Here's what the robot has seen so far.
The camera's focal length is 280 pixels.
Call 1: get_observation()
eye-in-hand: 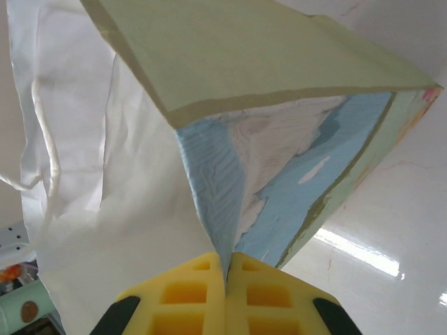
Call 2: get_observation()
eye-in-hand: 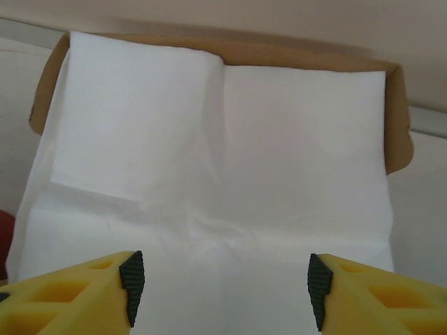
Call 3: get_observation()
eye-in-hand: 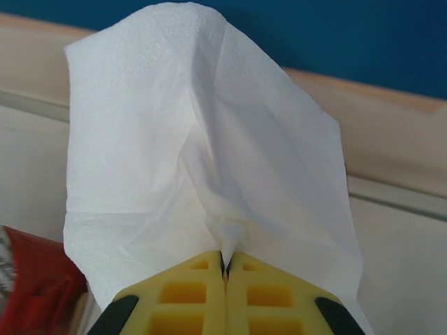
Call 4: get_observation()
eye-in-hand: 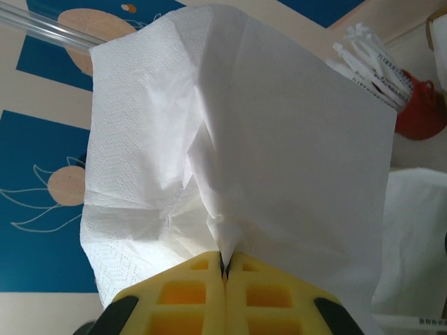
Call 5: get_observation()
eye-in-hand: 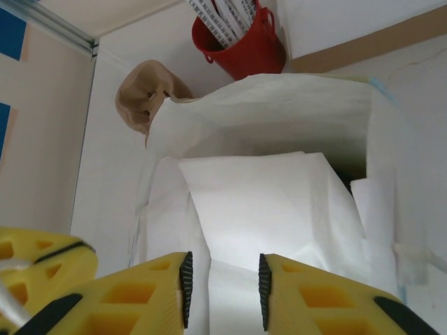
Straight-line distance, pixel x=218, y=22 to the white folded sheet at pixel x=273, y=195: 29 cm.
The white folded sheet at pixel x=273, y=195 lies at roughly 17 cm from the camera.
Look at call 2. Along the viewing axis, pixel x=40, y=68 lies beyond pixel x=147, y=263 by 8 cm.
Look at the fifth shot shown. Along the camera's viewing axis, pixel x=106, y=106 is 64 cm out.
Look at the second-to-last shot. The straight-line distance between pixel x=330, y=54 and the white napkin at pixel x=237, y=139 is 70 cm.
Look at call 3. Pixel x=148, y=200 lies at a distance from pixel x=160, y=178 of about 1 cm.
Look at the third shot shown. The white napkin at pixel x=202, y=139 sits 11 cm from the camera.
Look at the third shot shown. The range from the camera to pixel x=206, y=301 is 6 cm.
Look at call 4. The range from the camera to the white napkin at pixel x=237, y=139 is 11 cm.
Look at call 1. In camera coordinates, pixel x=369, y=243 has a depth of 31 cm.
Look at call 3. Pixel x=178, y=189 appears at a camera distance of 11 cm.
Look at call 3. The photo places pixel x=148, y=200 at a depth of 12 cm.
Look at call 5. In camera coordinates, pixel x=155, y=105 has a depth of 46 cm.
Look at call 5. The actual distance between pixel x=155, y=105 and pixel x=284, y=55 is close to 22 cm.
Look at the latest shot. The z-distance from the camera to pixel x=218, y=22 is 37 cm.
